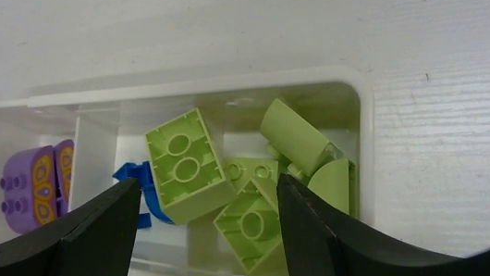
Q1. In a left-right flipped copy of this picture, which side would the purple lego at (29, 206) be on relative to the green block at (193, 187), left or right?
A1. right

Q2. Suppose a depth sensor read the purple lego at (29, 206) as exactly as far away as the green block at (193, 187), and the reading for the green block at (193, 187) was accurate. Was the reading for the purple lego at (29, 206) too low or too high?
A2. too low

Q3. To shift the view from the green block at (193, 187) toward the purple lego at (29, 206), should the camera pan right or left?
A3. left

